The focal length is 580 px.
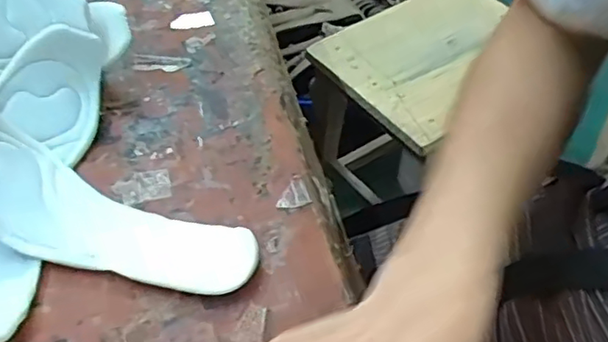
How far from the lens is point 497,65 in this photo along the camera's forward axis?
332 millimetres

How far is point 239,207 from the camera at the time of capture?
40.9cm

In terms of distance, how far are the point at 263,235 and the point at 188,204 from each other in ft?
0.192

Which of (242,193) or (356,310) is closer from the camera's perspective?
(356,310)

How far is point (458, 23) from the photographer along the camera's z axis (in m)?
0.866

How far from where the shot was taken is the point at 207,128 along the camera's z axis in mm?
453

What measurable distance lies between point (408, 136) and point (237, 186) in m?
0.367

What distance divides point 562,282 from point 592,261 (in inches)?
0.84

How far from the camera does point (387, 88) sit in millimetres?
783

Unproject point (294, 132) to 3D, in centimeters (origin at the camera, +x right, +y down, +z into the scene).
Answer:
(-0.7, -3.1, 45.2)

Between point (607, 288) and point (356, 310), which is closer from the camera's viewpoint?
point (356, 310)

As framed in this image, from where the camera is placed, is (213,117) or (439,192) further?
(213,117)

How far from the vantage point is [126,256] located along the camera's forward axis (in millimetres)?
369

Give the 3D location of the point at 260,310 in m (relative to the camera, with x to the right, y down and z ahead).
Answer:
(-0.027, 0.084, 0.358)

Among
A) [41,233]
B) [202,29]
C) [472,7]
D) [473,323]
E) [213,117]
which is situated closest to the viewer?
[473,323]

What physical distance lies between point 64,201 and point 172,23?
0.212m

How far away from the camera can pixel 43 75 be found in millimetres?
434

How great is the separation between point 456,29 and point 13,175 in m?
0.668

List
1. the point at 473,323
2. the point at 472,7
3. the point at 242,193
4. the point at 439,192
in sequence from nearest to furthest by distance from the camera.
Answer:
the point at 473,323 < the point at 439,192 < the point at 242,193 < the point at 472,7

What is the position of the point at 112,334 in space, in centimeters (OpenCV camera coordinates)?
(-11.2, 9.6, 34.7)

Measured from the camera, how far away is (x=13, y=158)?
39.6 centimetres

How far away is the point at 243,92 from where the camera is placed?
0.478 metres

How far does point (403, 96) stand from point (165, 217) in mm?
457
